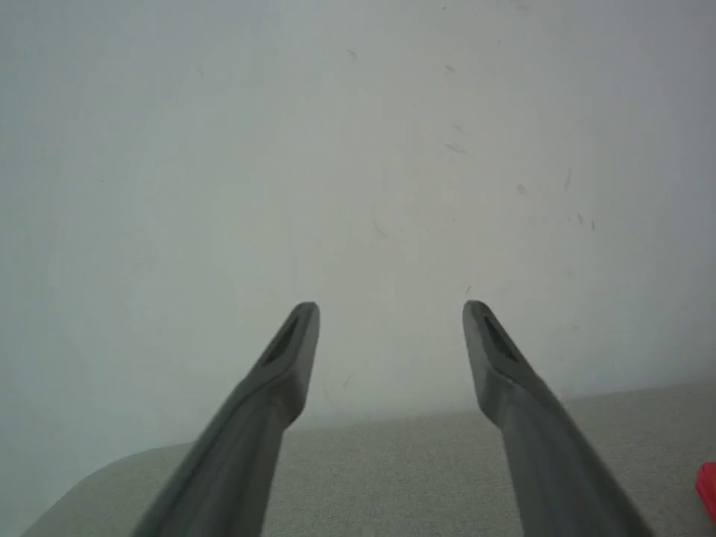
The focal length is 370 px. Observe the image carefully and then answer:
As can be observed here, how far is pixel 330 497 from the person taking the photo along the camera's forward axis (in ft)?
1.15

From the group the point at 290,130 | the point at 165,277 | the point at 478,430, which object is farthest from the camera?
the point at 165,277

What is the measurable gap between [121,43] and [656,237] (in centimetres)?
72.9

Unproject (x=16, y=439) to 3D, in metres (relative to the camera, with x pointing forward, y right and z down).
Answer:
(0.636, -0.555, 0.278)

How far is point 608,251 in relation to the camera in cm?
45.8

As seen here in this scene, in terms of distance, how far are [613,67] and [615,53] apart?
17 millimetres

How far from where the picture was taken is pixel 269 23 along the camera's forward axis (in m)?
0.43

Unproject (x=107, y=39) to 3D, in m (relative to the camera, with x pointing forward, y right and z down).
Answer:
(0.457, -0.303, -0.278)

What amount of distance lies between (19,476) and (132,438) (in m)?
0.24

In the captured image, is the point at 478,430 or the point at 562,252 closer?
the point at 478,430

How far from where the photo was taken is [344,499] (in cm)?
34.4

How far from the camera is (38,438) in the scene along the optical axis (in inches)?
24.87

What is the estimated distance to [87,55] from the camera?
0.47 meters

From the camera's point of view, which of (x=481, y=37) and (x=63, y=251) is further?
(x=63, y=251)

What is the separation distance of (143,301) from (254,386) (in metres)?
0.54

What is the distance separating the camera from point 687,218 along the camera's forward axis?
43.4 centimetres

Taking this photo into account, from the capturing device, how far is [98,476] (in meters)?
0.47

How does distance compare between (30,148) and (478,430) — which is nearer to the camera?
(478,430)

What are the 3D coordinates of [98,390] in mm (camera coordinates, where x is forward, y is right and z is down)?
(595, -392, 185)

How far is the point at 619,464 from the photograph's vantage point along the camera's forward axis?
0.30 metres

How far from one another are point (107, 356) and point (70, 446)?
0.19m

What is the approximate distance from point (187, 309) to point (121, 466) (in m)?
0.20

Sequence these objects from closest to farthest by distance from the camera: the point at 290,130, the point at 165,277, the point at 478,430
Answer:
1. the point at 478,430
2. the point at 290,130
3. the point at 165,277
